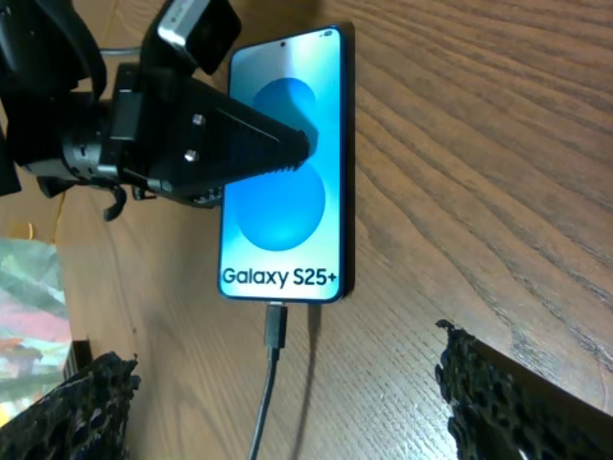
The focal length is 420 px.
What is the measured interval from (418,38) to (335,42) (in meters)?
0.050

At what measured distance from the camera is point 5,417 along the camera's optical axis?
102.0 cm

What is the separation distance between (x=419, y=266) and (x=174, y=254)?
0.257 metres

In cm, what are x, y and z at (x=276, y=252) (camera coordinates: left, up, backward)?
(1.7, -1.2, -22.9)

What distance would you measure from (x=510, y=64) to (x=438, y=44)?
0.124 feet

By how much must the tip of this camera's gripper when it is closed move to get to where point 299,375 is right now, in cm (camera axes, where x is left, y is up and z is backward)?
(-0.4, -4.8, -14.3)

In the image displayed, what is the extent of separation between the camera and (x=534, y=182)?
0.159 m

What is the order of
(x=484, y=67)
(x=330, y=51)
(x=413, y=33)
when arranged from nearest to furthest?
(x=484, y=67) → (x=413, y=33) → (x=330, y=51)

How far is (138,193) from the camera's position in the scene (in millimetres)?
240

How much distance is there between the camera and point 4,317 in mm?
869

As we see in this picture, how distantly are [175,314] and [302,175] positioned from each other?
0.205 meters

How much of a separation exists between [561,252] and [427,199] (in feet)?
0.187

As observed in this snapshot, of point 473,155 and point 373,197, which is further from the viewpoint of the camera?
point 373,197

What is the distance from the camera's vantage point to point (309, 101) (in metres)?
0.238

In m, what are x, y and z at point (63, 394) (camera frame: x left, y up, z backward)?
(0.043, -0.029, -0.069)

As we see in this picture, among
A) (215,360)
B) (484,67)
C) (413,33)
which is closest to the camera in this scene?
(484,67)

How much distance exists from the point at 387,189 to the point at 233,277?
0.326 feet

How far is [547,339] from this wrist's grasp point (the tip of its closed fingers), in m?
0.107

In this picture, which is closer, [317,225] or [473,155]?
[473,155]

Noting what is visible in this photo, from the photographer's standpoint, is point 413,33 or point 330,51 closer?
point 413,33

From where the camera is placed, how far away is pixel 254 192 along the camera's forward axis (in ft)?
0.779

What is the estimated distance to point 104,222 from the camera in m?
0.557

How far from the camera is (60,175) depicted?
255mm

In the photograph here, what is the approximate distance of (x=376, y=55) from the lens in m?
0.223

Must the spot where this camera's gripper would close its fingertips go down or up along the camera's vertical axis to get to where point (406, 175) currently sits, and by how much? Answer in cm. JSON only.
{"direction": "up", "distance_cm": 6.0}

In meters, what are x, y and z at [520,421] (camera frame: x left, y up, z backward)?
(-0.035, -0.031, -0.070)

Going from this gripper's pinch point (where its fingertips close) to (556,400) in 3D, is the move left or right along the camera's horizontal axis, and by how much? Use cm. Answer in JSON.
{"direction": "right", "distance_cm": 4.8}
